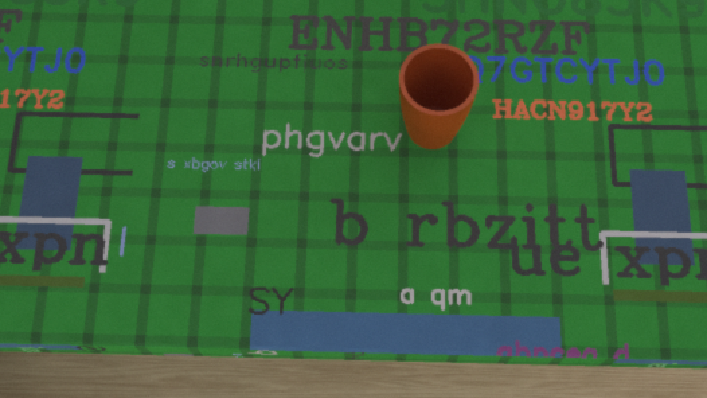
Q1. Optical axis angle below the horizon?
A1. 70°

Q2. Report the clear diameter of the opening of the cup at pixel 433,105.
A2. 4.2 centimeters

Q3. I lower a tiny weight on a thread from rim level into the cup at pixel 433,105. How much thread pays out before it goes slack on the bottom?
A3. 6.8 centimeters

